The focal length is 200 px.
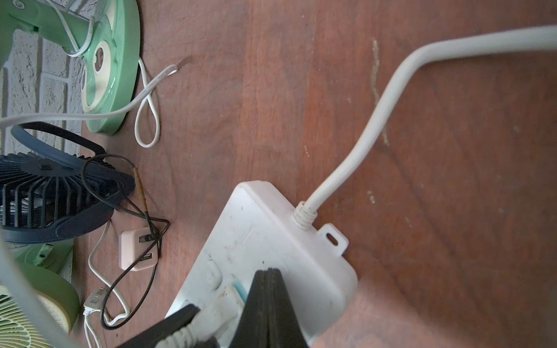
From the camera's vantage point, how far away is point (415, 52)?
84mm

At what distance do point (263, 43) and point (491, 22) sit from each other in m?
0.12

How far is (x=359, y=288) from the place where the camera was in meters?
0.10

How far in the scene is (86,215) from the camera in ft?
0.81

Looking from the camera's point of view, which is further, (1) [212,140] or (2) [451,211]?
(1) [212,140]

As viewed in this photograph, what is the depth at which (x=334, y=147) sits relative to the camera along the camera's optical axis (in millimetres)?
113

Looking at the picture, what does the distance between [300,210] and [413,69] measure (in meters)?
0.08

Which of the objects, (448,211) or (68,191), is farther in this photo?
(68,191)

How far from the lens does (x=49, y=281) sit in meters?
0.36

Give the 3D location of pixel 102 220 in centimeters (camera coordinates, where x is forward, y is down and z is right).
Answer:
(26.8, 6.2, -23.3)

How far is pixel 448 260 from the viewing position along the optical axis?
84 mm

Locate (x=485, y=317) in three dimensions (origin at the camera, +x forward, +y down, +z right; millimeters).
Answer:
(78, 54, 85)

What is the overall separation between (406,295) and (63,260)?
0.66m

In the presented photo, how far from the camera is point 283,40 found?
0.13m

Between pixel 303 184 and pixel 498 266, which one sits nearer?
pixel 498 266

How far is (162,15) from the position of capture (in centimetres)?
23.4

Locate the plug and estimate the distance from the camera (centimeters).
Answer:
(217, 310), 9.7 centimeters

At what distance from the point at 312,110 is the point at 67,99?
0.65m
